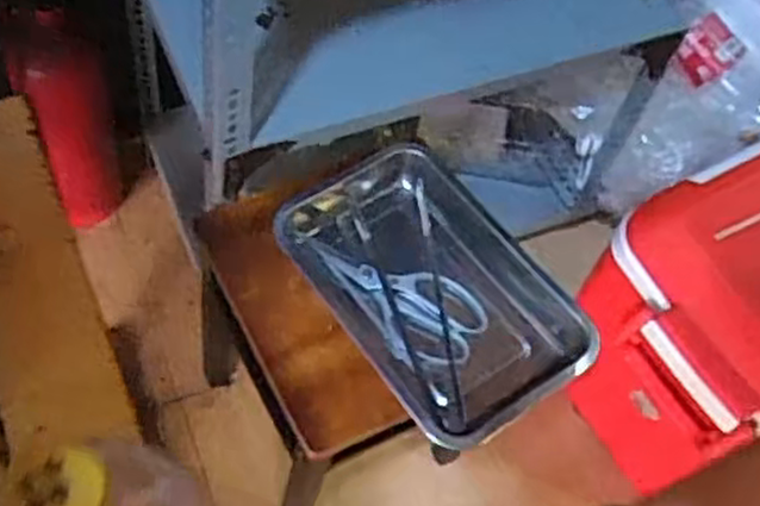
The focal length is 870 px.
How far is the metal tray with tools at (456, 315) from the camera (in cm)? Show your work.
Endpoints: (352, 168), (533, 405)
True size ≈ 31.1 cm
Size in the image = sqrt((533 - 352)^2 + (405 - 168)^2) = 298 px
Depth = focal length * true size / size in the image = 870 * 31.1 / 298 = 90.8 cm
